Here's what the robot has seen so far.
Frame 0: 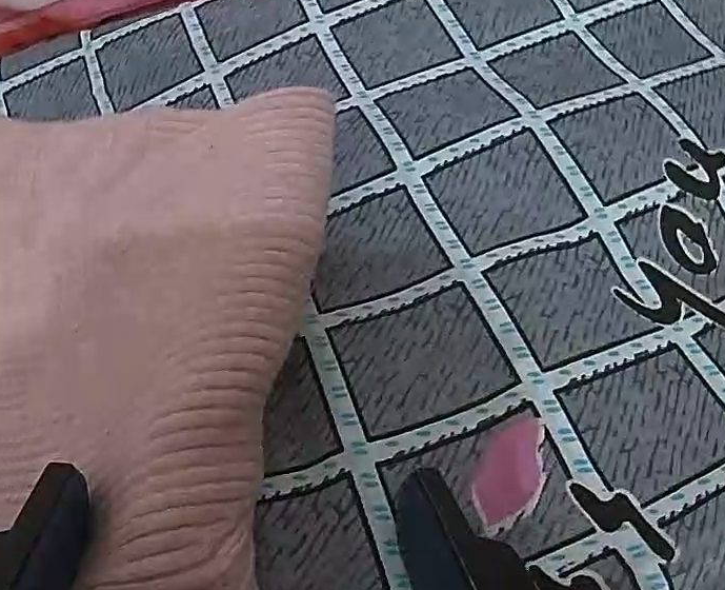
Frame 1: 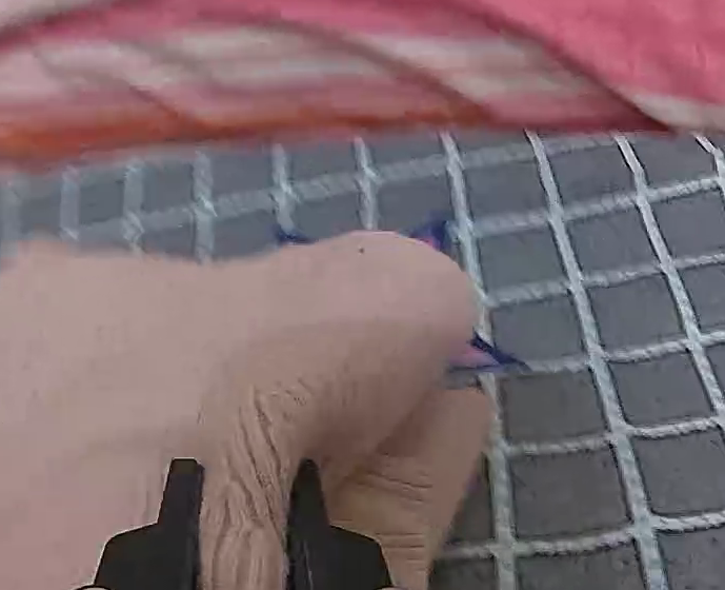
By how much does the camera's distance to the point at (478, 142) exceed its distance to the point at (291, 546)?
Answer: 21.8cm
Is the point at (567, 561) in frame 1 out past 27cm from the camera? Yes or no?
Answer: no
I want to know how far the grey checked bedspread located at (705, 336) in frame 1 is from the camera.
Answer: 22.6cm
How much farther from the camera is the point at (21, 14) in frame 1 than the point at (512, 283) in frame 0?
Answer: 20.7cm
